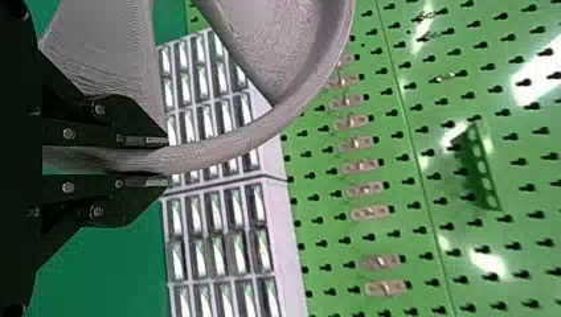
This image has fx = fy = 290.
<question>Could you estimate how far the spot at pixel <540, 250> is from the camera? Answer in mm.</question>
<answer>504</answer>
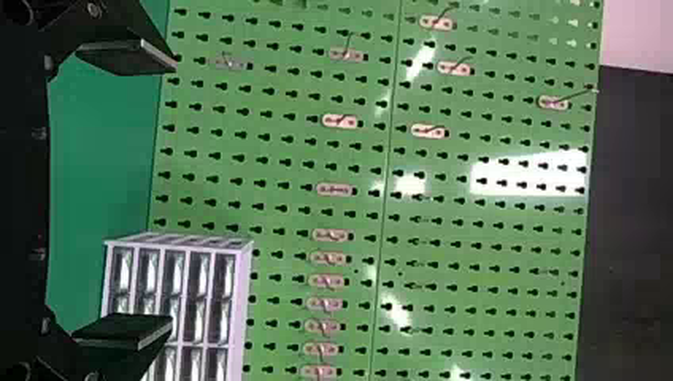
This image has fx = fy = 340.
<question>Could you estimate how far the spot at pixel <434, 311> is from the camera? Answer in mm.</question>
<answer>772</answer>
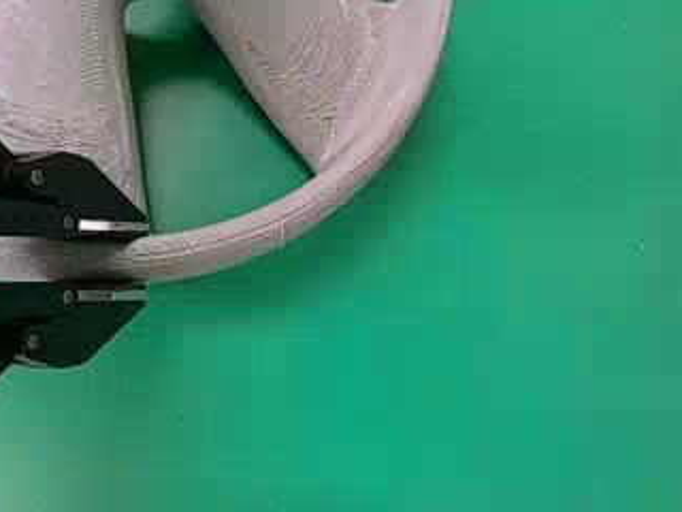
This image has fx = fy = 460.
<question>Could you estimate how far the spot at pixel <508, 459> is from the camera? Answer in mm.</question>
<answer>268</answer>
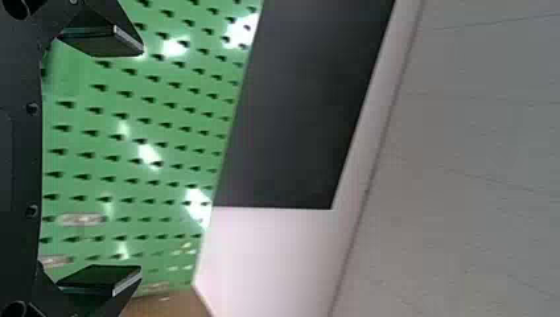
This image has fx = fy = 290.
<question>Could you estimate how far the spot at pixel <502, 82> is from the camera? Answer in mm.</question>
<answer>1047</answer>
